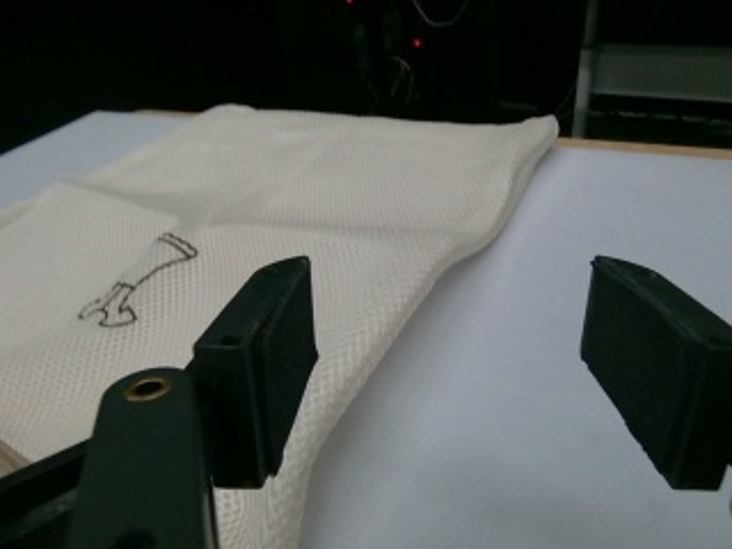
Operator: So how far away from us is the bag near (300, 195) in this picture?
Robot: roughly 392 mm
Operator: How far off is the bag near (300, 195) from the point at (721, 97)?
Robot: roughly 1386 mm
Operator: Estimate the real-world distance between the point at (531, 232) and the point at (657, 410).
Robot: roughly 250 mm
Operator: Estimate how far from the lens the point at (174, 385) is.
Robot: roughly 69 mm
